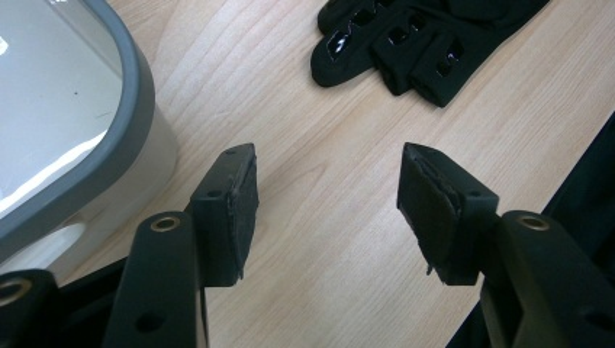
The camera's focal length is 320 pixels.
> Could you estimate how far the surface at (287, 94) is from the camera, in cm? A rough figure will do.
19
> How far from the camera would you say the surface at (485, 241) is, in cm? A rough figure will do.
8
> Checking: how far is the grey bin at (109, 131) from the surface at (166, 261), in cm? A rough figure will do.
5
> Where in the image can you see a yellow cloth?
Can't see any yellow cloth.
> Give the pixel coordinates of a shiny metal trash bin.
Not in the image.
